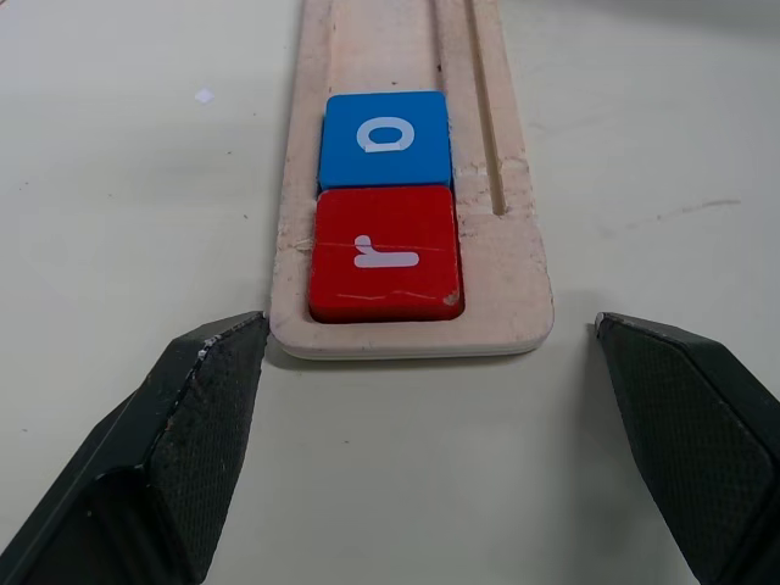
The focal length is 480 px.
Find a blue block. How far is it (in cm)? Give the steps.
Pixel: (383, 139)
Endpoints: (322, 142), (447, 137)
Size in pixels = √((447 − 322)² + (142 − 137)²) = 125 px
Actual size ≈ 2.9 cm
Depth = focal length × actual size / size in pixels = 480 × 2.9 / 125 = 11.1 cm
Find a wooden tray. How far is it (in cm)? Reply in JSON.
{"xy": [361, 45], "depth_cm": 14.0}
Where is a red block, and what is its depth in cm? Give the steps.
Pixel: (385, 265)
Endpoints: (312, 256), (457, 252)
Size in pixels = √((457 − 312)² + (256 − 252)²) = 145 px
Actual size ≈ 2.9 cm
Depth = focal length × actual size / size in pixels = 480 × 2.9 / 145 = 9.6 cm
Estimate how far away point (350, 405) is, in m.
0.095
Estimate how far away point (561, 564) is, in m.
0.079
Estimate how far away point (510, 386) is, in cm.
9.4
